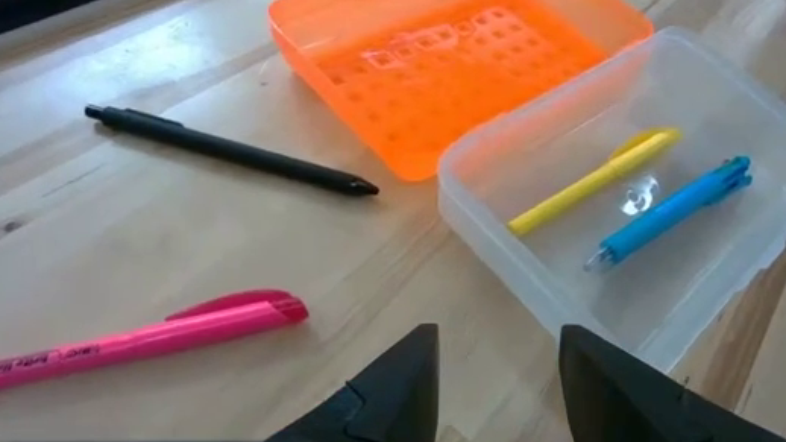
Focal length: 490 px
Suppose the image is mirrored across its vertical midline. Is the blue pen at (726, 178) then left or right of centre?
=> Left.
If the black pen at (146, 125) started tipping sideways toward the blue pen at (726, 178), which side of the black pen at (146, 125), right or left as the camera sees it, would need a brace?
=> Right.
In a left-right flipped copy of this picture, which side would the black pen at (146, 125) be on relative to the yellow pen at (645, 146), left or right?
=> Right.
Would tapping the pink pen at (248, 313) from the right move it closer to the middle of the image?
=> No.
